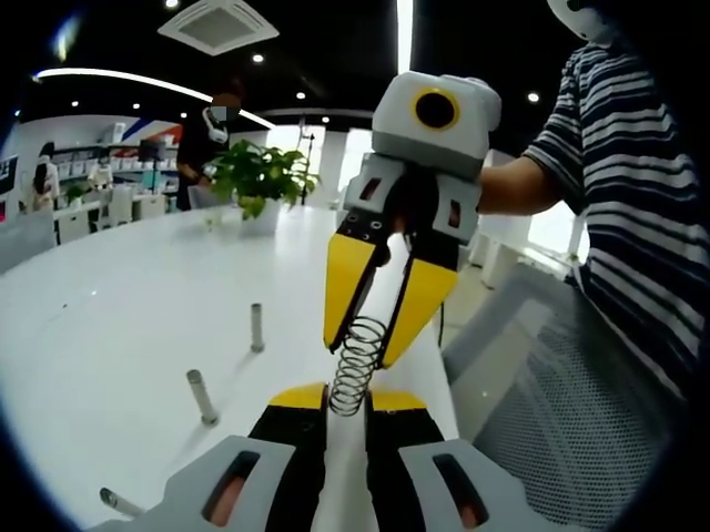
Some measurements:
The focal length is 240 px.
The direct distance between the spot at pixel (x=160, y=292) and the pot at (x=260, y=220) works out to 468 mm.
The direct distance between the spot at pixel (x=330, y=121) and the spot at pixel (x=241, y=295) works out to 5397 mm.
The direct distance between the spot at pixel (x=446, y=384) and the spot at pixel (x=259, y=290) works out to 321 mm.
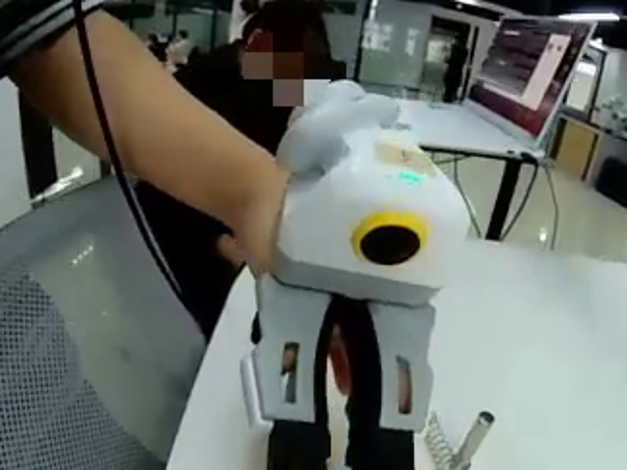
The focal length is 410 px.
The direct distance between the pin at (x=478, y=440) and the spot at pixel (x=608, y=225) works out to 4201 mm.
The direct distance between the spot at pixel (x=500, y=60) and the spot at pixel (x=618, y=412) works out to 711 mm.
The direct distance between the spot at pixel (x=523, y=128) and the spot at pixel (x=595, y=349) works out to 389 mm.
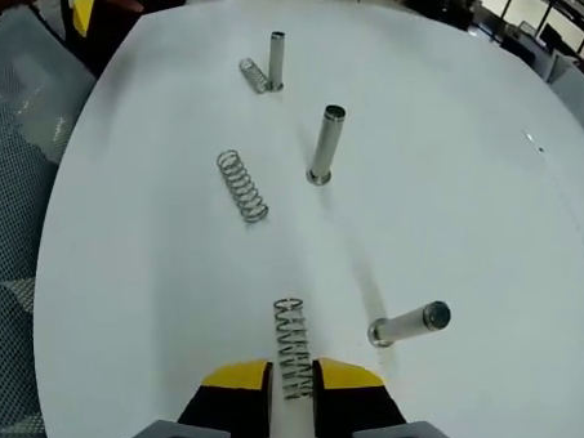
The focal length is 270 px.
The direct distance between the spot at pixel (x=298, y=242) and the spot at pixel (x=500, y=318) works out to 156 mm.
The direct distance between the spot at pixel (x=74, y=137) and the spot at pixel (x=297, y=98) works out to 224 mm.
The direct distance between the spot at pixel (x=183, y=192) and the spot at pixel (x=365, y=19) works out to 493 mm.
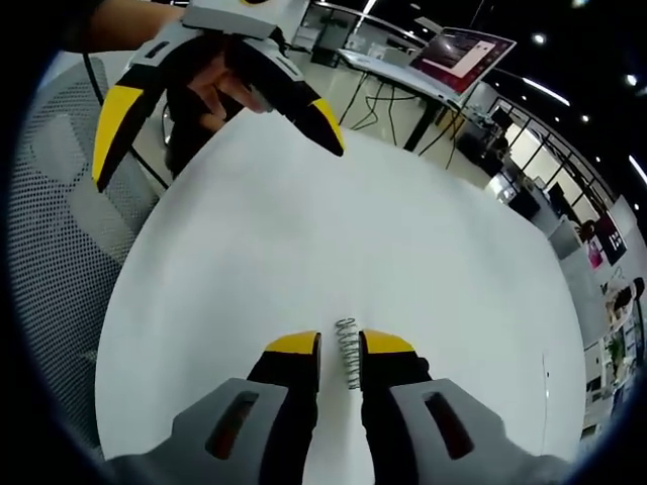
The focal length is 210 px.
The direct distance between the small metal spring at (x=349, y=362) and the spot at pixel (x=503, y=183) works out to 5796 mm.
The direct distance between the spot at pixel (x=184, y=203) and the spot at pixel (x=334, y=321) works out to 175 mm.
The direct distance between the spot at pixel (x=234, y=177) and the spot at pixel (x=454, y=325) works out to 284 mm.
